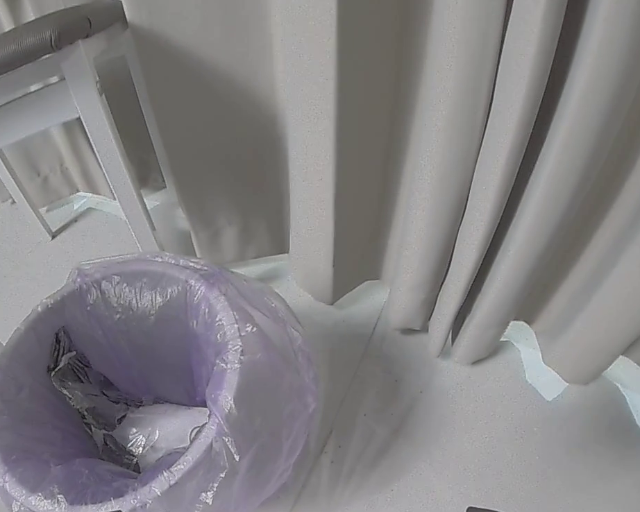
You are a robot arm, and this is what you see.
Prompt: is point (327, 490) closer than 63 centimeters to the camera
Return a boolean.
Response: True

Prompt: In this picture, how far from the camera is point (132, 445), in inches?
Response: 10.7

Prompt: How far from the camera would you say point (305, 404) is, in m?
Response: 0.257

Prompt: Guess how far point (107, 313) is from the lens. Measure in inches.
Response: 12.0

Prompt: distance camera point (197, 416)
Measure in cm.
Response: 30.6

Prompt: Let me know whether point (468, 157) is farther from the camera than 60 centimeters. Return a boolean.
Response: False

